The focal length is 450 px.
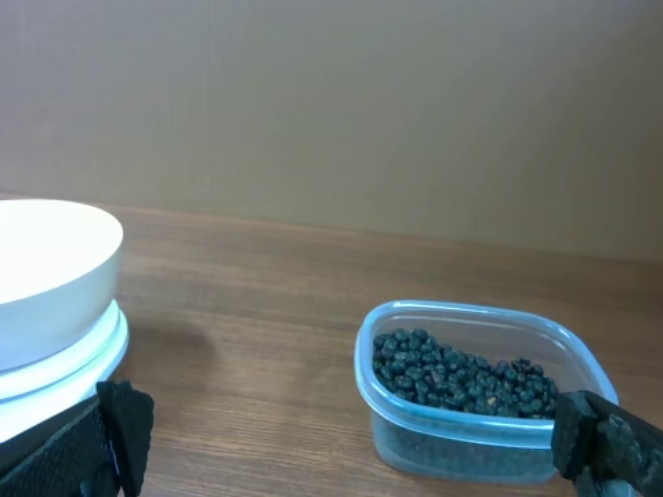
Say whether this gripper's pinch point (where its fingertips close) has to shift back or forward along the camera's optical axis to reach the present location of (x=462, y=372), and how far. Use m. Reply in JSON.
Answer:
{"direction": "forward", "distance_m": 0.210}

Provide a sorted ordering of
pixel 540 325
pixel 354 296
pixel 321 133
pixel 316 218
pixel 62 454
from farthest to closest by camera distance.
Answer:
1. pixel 316 218
2. pixel 321 133
3. pixel 354 296
4. pixel 540 325
5. pixel 62 454

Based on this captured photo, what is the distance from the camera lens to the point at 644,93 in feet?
1.68

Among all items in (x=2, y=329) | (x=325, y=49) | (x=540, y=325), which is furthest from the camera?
(x=325, y=49)

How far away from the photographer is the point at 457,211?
60.5 cm

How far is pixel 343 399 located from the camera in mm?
347

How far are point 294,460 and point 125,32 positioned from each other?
52.2cm

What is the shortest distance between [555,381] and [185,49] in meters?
0.53

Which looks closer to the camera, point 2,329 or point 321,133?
point 2,329

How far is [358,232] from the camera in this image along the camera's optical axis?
24.57 inches

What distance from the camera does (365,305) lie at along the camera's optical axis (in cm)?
46.4

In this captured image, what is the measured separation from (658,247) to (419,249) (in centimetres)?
33.7

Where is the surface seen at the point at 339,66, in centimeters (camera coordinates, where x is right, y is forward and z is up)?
(1.0, 53.6, 21.8)

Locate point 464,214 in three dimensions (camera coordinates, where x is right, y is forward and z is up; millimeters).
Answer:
(184, 606, 46)

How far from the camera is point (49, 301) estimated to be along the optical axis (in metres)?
0.28

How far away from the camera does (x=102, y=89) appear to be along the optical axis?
0.58 metres

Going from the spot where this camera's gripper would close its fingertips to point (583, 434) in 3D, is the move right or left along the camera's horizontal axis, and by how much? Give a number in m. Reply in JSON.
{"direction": "right", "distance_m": 0.045}

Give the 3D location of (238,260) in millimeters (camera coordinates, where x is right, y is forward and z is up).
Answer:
(-108, 531, -14)

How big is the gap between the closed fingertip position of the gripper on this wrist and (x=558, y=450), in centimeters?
4.6

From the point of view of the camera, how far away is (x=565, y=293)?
51.7 cm

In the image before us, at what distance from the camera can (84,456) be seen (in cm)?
7.9

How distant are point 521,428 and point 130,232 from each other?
1.647ft

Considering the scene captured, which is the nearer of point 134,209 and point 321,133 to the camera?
point 321,133

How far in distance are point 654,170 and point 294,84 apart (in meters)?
0.47

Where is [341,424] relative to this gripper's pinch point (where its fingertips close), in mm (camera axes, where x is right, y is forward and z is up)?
(4, 230, -93)

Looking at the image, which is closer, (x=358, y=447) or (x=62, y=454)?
(x=62, y=454)
